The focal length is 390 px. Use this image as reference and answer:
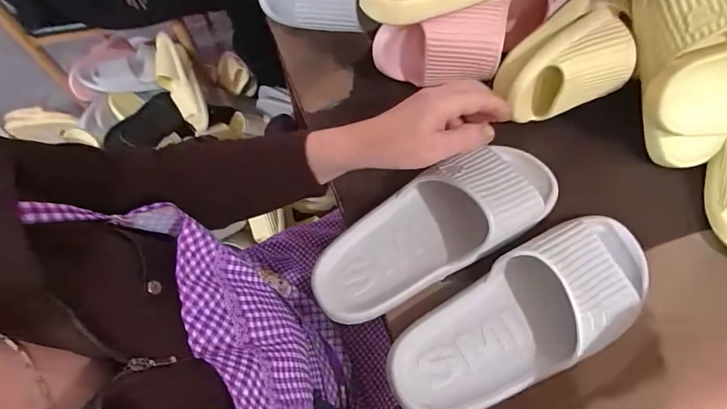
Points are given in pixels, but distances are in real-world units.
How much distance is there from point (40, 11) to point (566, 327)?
128.4cm

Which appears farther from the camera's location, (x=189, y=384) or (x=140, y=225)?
(x=140, y=225)

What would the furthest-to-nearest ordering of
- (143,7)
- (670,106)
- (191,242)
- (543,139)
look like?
(143,7), (543,139), (670,106), (191,242)

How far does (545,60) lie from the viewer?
0.385 metres

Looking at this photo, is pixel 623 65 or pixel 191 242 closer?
pixel 191 242

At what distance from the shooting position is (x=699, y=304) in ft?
1.509

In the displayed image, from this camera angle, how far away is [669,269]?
0.480m

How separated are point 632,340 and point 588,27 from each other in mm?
314

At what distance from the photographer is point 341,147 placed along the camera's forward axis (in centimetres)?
34.6

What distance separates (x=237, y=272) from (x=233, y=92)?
1.178m

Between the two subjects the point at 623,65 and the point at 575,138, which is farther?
the point at 575,138

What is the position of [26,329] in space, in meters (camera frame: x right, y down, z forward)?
(-0.142, 0.053, 0.164)

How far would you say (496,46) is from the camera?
40.4cm

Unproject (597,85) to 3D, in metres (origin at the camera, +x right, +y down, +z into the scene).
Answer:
(0.249, -0.126, 0.414)

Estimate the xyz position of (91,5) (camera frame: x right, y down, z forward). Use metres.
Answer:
(-0.659, -0.481, 0.946)

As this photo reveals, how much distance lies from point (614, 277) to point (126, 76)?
52.97 inches

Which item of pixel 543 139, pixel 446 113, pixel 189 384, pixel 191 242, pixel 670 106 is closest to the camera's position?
pixel 189 384

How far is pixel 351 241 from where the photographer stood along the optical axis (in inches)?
15.35

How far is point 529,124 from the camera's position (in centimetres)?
45.7

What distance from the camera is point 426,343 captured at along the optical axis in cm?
35.5

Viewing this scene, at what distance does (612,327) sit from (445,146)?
0.217 m

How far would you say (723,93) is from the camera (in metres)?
0.376

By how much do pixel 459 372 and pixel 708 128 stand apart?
0.348 metres
